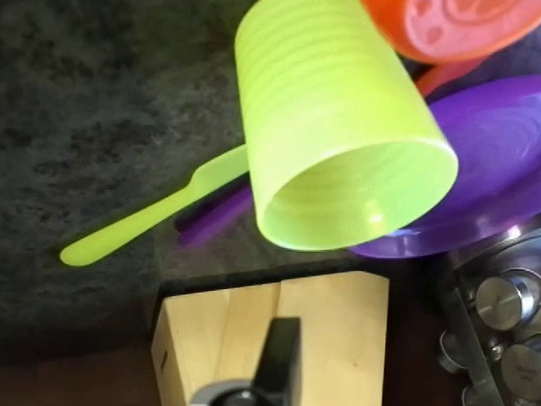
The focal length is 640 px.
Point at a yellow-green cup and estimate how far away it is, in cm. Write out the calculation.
Pixel: (331, 190)
Opposite edges: (243, 126), (422, 100)
Size in pixels = sqrt((422 - 243)^2 + (126 - 100)^2) = 181 px
Physical size: about 6.6 cm
Distance from the camera = focal length * physical size / size in pixels = 640 * 6.6 / 181 = 23.3 cm
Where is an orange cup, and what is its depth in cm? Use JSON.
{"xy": [454, 9], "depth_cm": 15.6}
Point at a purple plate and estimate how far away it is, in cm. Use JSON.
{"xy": [526, 125], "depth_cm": 38.7}
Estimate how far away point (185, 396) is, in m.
0.431
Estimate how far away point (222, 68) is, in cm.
27.3
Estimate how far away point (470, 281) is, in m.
0.543
